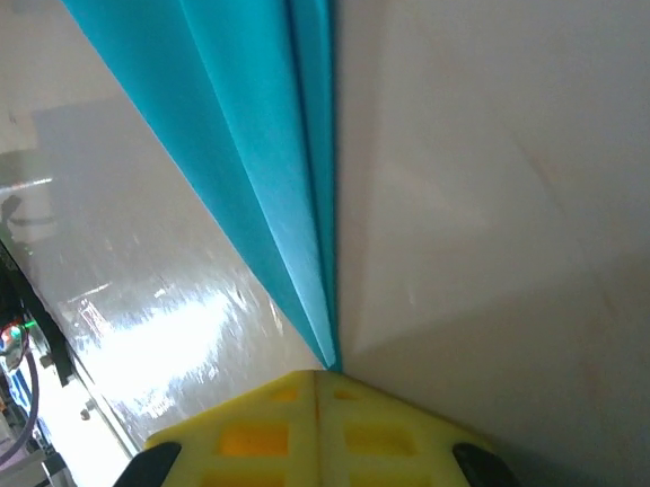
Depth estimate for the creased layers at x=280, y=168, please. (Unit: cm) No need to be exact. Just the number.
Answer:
7
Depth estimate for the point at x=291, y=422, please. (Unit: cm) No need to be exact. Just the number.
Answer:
7
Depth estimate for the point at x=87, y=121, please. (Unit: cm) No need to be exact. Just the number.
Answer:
13
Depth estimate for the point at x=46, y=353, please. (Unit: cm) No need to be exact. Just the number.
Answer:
33
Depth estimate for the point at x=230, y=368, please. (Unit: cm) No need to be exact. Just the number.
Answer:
12
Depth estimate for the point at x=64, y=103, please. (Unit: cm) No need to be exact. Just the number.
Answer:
14
